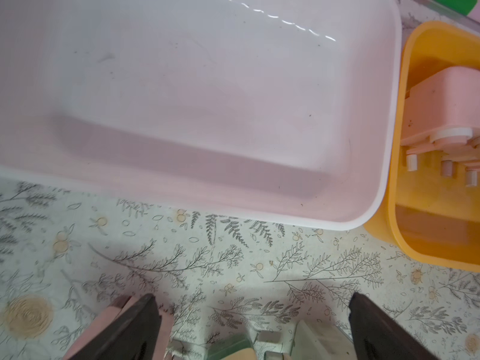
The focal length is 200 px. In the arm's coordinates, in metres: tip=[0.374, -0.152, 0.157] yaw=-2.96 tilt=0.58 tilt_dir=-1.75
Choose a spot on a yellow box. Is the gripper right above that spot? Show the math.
Yellow box: pixel (453, 225)
Where the gripper would land: (229, 241)
Gap right in the picture ≈ 0.331 m
Gap up in the picture ≈ 0.008 m
Picture right, in the arm's axes = (cos(yaw), sin(yaw)) = (cos(-2.96), sin(-2.96)) = (-0.984, -0.181)
Picture up, in the arm's axes = (-sin(yaw), cos(yaw)) = (0.181, -0.984)
Move = gap right · picture right + gap up · picture up = 0.331 · (-0.984, -0.181) + 0.008 · (0.181, -0.984) = (-0.324, -0.068) m
Goal = tip + move = (0.374, -0.152) + (-0.324, -0.068) = (0.050, -0.220) m
Length of the move = √((-0.324)² + (-0.068)²) = 0.331 m
Lined up (within 0.02 m)? 0.331 ≥ 0.02, so no
